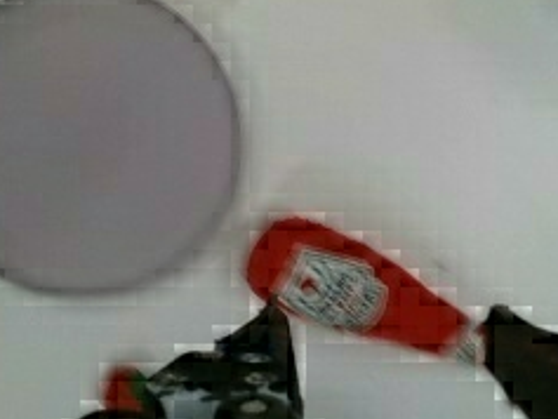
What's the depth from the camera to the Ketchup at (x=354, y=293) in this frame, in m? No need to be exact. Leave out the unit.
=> 0.55
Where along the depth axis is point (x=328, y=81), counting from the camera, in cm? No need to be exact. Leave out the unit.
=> 58
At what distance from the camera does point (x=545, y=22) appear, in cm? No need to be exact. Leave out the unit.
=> 60
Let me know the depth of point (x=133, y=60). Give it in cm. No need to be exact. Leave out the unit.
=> 55
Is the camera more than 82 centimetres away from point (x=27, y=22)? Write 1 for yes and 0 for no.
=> 0
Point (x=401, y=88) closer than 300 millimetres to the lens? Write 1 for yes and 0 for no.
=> 0
